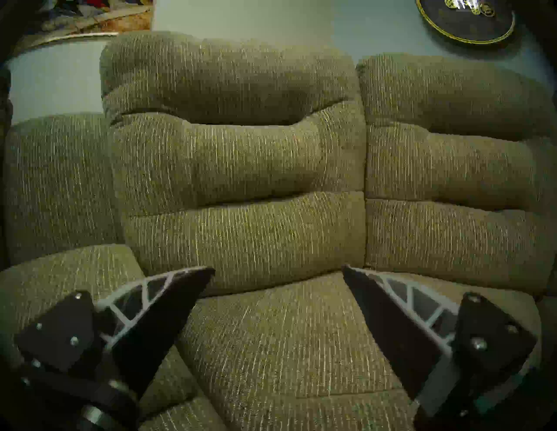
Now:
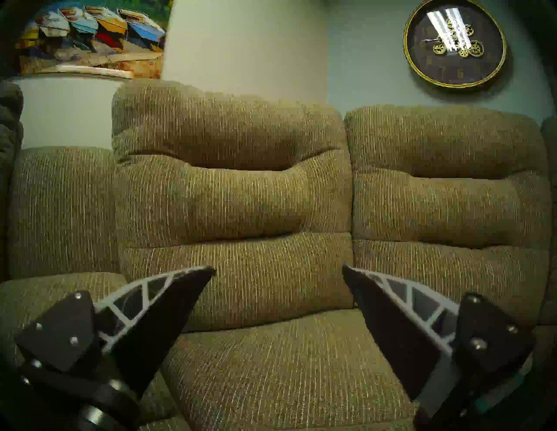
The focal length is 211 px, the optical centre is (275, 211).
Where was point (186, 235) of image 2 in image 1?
[191, 200]
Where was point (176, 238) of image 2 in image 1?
[180, 203]
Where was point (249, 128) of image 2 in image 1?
[252, 77]
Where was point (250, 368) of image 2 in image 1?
[267, 334]
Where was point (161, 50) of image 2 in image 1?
[150, 2]
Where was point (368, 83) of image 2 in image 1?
[377, 31]
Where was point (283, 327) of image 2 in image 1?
[296, 289]
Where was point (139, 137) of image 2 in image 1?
[131, 94]
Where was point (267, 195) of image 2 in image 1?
[275, 153]
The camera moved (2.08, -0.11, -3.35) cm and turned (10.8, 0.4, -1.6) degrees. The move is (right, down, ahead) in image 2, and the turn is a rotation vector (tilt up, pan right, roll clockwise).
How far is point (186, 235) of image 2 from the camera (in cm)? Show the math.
Match in image 1: (191, 200)
Lens distortion: small
Corrected for the turn = (191, 200) rotated by (-10.8, -0.4, 1.6) degrees = (188, 238)
Parallax in y = 238 - 235 = 3 px, too small to triangulate
Estimated depth: about 49.6 cm
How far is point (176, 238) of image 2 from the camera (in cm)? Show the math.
Match in image 1: (180, 203)
Lens distortion: small
Corrected for the turn = (180, 203) rotated by (-10.8, -0.4, 1.6) degrees = (177, 240)
Parallax in y = 240 - 238 = 2 px, too small to triangulate
Estimated depth: about 48.2 cm
